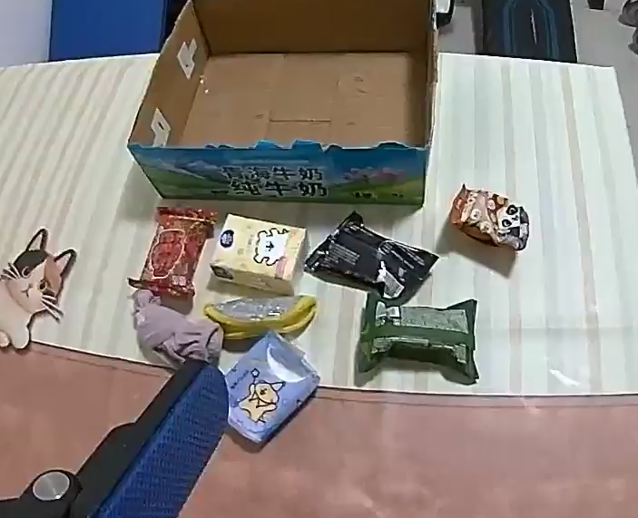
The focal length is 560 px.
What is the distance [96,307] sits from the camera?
2.021ft

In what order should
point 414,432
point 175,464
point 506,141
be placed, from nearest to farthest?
1. point 175,464
2. point 414,432
3. point 506,141

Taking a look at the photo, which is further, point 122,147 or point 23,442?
point 122,147

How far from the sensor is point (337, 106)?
2.230 feet

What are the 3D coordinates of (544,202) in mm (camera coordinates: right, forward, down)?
(252, 592, -62)

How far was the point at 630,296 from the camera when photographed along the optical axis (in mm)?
529

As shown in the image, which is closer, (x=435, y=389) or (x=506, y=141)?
(x=435, y=389)

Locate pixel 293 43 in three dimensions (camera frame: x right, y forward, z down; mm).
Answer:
(-43, 714, -284)

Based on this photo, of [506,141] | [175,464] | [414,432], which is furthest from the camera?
[506,141]

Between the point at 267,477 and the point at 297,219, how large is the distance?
0.912ft

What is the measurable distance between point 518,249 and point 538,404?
0.161 m

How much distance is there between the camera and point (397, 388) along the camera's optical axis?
53.0cm

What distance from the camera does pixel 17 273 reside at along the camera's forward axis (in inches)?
25.71

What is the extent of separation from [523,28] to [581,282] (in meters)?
1.206

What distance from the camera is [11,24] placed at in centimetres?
97.7

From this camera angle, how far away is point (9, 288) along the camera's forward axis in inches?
25.39

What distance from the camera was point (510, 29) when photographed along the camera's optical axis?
4.850 feet

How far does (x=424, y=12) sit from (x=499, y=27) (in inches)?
39.65

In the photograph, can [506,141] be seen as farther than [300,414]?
Yes

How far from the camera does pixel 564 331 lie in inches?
20.75

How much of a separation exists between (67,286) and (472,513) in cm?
50.9

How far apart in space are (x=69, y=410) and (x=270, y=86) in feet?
1.535

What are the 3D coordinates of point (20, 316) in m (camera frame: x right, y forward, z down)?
(-0.376, 0.625, 0.077)
